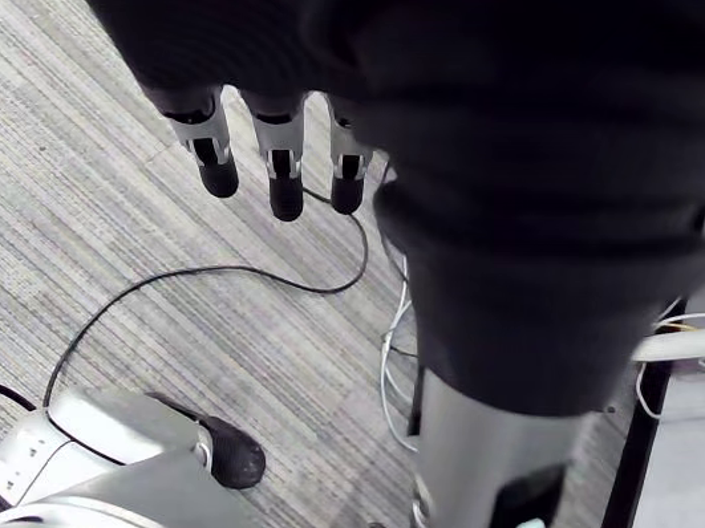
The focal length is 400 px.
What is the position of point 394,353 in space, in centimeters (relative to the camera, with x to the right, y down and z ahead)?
(6.8, 14.4, 64.9)

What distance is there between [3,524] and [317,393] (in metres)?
0.450

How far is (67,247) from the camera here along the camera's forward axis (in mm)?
497

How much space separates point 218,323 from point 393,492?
1.154 ft

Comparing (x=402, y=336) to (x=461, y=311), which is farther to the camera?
(x=402, y=336)

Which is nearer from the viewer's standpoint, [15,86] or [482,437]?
[482,437]

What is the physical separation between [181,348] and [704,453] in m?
0.893

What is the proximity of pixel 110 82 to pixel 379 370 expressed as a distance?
0.588 meters

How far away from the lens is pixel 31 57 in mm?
537

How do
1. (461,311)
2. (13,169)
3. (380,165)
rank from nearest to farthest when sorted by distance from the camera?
(461,311) → (13,169) → (380,165)

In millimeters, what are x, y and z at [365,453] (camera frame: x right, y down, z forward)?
(19, 275, 589)

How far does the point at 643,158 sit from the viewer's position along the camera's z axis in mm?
49

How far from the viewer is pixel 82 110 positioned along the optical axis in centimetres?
54.8

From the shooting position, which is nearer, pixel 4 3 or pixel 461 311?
pixel 461 311

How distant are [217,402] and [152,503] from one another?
335mm

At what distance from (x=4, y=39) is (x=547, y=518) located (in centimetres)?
77.3

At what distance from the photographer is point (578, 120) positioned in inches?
1.91

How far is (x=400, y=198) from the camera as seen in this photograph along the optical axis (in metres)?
0.068

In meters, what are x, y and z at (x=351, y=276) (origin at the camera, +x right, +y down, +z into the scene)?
(-0.002, 0.021, 0.654)

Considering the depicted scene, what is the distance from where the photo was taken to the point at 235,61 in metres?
0.076

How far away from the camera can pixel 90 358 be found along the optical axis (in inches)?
18.82

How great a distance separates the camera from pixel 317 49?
64mm

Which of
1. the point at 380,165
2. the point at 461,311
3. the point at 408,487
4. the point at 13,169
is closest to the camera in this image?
the point at 461,311
